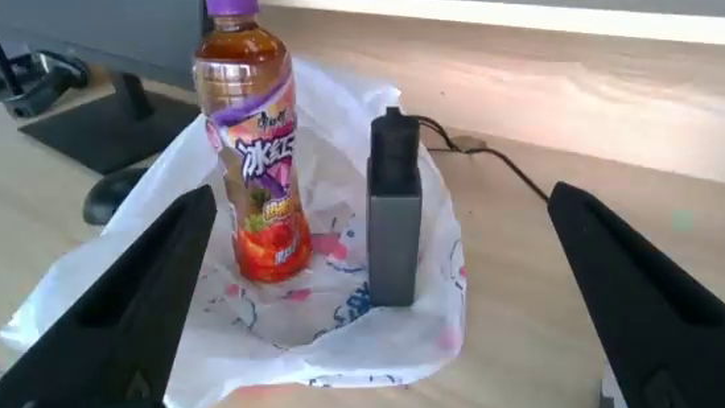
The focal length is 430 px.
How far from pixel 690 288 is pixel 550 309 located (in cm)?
25.0

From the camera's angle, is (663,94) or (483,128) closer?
(663,94)

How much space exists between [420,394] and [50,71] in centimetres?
74.7

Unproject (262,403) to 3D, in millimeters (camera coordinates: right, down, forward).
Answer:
(-62, 122, 258)

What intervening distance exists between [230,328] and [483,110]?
1.272 feet

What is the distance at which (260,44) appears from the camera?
0.249 meters

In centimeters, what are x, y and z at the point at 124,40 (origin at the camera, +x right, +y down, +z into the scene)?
(-25.1, -17.3, 45.0)

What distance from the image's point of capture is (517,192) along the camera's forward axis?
1.428ft

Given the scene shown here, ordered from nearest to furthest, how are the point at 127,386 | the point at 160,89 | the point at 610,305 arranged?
the point at 127,386, the point at 610,305, the point at 160,89

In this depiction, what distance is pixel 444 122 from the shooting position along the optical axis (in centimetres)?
55.7

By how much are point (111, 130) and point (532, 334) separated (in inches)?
21.44

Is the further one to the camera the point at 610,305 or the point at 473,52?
the point at 473,52

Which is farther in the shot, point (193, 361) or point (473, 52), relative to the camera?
point (473, 52)

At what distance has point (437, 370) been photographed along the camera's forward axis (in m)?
0.274

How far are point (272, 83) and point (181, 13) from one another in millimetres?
201

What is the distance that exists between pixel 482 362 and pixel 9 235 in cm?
43.8

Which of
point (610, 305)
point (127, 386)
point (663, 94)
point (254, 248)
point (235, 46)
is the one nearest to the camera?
point (127, 386)

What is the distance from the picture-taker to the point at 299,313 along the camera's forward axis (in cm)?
31.0

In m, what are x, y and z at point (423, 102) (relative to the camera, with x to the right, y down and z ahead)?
(0.077, -0.130, 0.559)

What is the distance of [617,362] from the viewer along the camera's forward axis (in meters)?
0.093

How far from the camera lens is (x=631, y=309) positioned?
0.089m

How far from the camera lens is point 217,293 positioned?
12.86 inches

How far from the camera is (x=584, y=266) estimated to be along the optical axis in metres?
0.107
